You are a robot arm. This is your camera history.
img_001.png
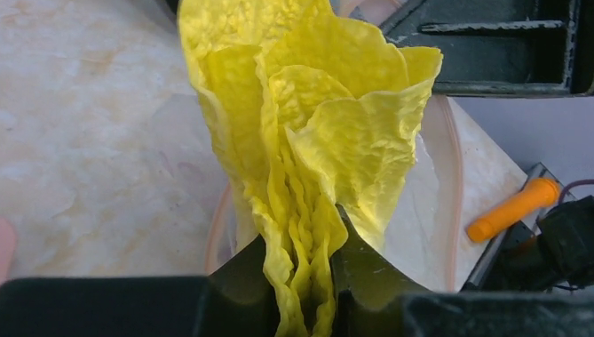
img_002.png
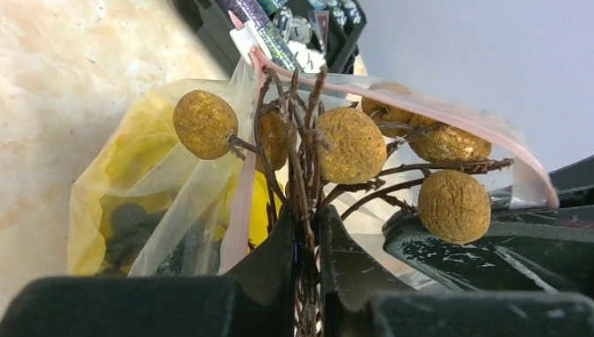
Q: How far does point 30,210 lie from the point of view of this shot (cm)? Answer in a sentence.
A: Its depth is about 27.2 centimetres.
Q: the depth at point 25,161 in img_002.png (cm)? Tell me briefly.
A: Approximately 27.7 centimetres.
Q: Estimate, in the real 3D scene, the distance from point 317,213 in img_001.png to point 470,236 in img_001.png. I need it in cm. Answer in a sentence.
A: That's roughly 48.6 centimetres.
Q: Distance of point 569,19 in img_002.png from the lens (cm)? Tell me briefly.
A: Approximately 59.1 centimetres.
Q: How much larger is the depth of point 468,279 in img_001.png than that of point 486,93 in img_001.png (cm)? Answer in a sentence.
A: My estimate is 33.9 centimetres.
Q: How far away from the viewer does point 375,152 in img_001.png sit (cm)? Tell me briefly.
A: Looks like 11.3 centimetres.
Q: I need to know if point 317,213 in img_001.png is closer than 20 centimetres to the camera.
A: yes
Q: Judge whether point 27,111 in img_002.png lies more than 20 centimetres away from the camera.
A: yes
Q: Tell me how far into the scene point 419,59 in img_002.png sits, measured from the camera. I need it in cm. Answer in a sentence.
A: It's 74.4 centimetres away.
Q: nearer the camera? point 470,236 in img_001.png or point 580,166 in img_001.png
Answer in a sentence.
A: That's point 470,236 in img_001.png.
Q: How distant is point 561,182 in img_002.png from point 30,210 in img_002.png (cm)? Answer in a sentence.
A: I get 31.3 centimetres.
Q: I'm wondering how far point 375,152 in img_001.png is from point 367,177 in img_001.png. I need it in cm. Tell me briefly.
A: Around 0.9 centimetres, point to point.
